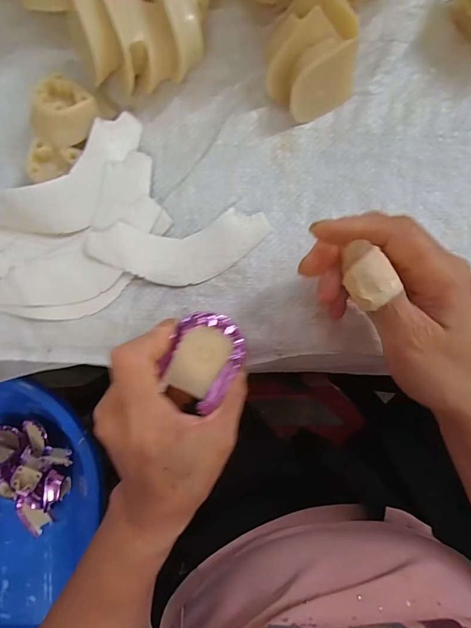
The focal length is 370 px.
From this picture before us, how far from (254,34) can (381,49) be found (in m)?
0.09

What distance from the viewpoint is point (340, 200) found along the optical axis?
269mm

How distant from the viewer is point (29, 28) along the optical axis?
0.27 meters

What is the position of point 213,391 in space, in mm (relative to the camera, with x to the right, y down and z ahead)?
(-13, 45, 205)

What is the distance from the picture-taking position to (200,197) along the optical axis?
0.26 metres

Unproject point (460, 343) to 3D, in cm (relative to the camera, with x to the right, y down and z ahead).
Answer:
(10.4, 1.5, 17.5)

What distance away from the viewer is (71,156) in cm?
25.0

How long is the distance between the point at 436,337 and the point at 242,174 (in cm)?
16.4

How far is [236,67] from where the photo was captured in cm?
27.4

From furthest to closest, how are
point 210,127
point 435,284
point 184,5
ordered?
point 210,127 → point 184,5 → point 435,284

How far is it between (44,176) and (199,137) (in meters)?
0.10

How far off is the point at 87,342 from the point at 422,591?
27.0 cm

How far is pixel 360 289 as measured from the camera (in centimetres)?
17.7

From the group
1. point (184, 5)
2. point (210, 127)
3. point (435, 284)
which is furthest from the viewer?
point (210, 127)

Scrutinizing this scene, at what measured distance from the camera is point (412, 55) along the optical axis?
0.28 m

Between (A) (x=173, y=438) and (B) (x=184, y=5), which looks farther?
(B) (x=184, y=5)

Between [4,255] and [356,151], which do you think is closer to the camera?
[4,255]

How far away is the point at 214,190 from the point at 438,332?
166 millimetres

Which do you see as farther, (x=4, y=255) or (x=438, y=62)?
(x=438, y=62)

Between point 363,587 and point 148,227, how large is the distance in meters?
0.27

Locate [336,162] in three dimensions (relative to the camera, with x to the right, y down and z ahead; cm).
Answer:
(6.8, -10.0, 27.1)

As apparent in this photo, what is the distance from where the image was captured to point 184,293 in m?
0.25

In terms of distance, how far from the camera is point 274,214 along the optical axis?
265 millimetres
